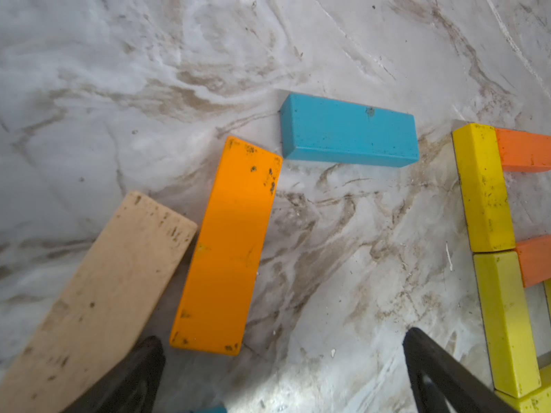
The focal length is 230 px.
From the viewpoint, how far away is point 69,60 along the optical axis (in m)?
0.103

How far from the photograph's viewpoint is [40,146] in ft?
0.309

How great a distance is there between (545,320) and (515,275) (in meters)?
0.079

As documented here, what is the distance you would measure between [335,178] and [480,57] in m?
0.207

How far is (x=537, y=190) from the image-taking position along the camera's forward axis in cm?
22.3

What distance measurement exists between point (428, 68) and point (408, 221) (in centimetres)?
12.3

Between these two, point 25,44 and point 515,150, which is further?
point 515,150

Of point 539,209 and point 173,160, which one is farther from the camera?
point 539,209

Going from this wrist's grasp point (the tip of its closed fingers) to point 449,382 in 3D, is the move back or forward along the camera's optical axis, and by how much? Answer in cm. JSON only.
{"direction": "back", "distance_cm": 2.6}

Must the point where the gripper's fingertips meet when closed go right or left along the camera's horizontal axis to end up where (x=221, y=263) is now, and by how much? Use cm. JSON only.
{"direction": "left", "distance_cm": 2.3}

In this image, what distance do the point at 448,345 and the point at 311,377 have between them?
0.104 m

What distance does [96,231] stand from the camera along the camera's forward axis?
96 mm

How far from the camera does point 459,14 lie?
219 mm

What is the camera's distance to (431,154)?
0.581 feet

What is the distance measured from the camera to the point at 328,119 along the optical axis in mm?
128

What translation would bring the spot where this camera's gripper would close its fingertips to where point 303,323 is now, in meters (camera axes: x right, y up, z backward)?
(0.015, -0.004, -0.027)

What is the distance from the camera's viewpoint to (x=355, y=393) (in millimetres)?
124

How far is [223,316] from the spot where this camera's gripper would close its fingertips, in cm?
2.4

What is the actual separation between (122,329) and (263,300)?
5.9 centimetres

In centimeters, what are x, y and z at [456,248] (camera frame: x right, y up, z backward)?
(13.3, -2.9, -17.1)

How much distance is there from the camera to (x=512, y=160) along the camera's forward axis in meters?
0.189

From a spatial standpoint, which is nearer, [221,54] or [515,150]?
[221,54]

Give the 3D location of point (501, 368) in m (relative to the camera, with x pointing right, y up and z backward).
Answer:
(0.157, -0.105, -0.158)

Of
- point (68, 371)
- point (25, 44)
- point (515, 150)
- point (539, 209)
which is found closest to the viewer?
point (68, 371)

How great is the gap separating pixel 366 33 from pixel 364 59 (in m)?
0.021

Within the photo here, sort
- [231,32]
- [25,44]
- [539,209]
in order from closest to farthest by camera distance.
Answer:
1. [25,44]
2. [231,32]
3. [539,209]

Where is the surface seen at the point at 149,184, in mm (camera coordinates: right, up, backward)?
(-57, 9, -106)
